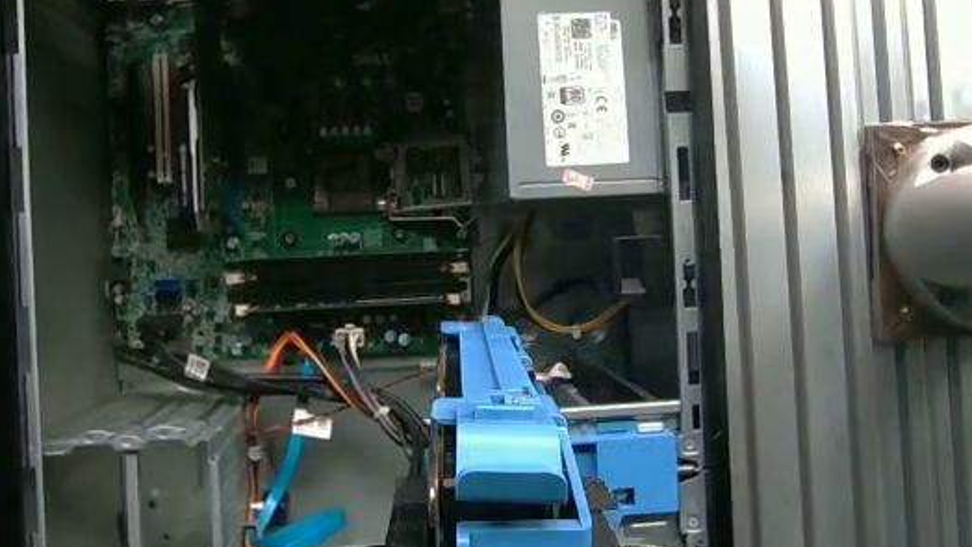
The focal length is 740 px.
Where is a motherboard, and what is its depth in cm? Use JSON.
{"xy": [294, 167], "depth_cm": 50.4}
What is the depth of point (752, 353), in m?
0.539
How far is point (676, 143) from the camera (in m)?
0.366
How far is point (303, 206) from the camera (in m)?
0.504
